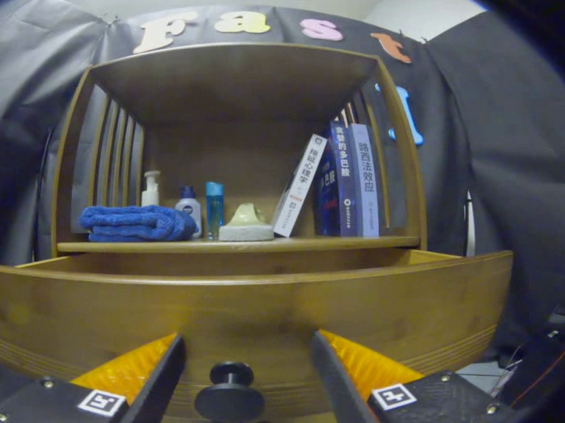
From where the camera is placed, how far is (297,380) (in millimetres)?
143

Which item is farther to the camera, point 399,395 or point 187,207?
point 187,207

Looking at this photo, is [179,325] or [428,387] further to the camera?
[179,325]

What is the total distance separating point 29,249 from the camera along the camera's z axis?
0.449 meters

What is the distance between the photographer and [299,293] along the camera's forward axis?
14.8 centimetres

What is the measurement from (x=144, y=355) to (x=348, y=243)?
0.281m

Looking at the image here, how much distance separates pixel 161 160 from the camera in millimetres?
655

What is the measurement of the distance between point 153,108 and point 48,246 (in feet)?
1.780

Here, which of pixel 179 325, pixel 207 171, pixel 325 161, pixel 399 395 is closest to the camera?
pixel 399 395

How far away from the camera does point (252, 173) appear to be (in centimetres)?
69.0

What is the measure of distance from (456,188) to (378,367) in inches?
41.96

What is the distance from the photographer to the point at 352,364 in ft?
0.329

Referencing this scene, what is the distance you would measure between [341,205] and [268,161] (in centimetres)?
29.3

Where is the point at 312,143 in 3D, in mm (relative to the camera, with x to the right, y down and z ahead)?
(69, -171, 538)

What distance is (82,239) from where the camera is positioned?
32.3cm

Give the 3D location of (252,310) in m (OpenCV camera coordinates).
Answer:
(-0.017, 0.068, 0.143)

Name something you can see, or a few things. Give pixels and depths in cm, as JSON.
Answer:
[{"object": "pale soap dish", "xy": [246, 222], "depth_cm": 34.2}, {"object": "wooden drawer", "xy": [69, 316], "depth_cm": 12.0}, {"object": "folded blue towel", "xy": [137, 222], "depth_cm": 33.9}]

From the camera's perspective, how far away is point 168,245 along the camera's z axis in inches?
11.49
